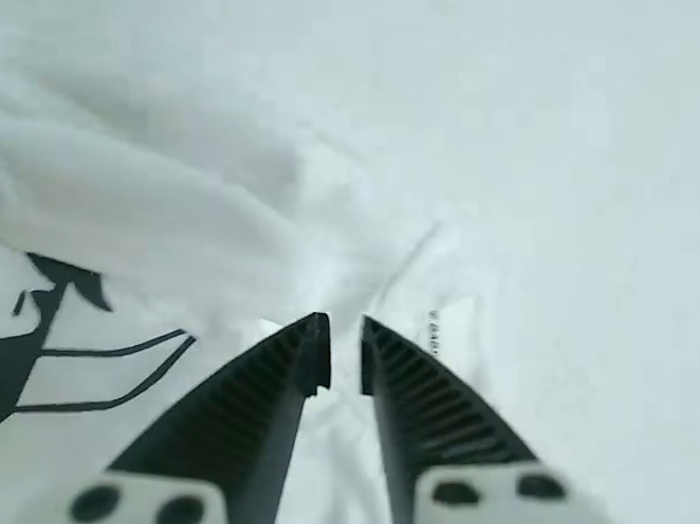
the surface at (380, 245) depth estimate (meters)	0.195
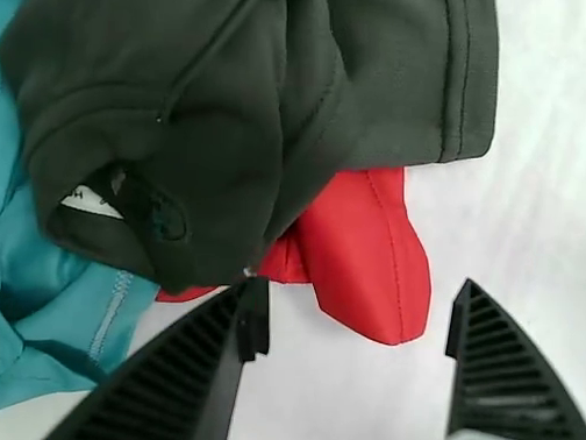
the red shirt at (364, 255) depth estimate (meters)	0.189
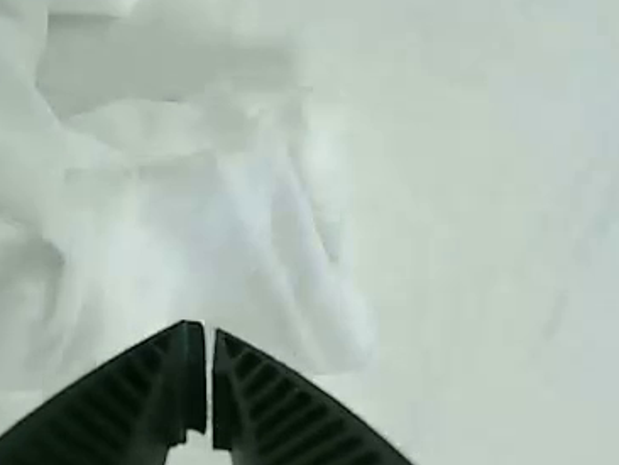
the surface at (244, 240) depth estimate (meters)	0.207
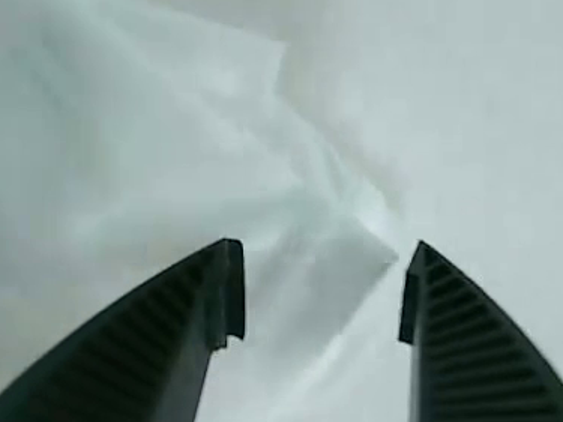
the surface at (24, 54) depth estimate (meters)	0.153
